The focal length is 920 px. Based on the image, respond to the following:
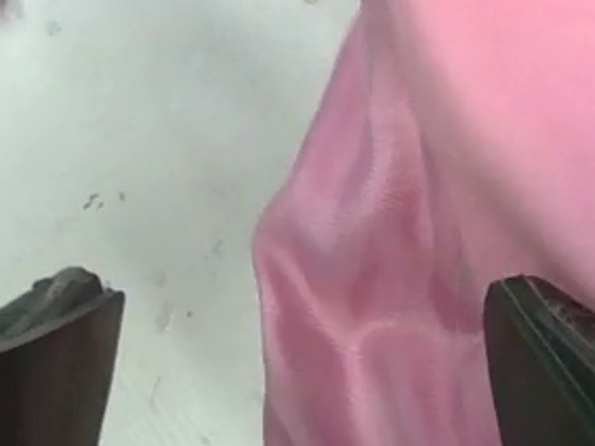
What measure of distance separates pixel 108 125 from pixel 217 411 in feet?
0.433

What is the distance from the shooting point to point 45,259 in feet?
1.344

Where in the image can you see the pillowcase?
[377, 369]

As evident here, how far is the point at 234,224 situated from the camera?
0.373 meters

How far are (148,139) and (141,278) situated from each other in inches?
2.33

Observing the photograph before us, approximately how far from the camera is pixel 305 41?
14.38 inches

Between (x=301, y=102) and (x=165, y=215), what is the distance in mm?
76

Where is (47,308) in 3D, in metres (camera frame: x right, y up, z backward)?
(-0.033, -0.011, -0.123)

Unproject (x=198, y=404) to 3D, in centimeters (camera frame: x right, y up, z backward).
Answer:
(-4.0, -7.3, -37.5)

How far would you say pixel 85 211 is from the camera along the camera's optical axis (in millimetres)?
402

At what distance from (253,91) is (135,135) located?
0.191ft

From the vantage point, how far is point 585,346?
107 millimetres

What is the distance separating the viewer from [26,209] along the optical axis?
41.5 centimetres

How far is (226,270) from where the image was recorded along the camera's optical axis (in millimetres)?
374

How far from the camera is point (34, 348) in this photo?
0.108 metres
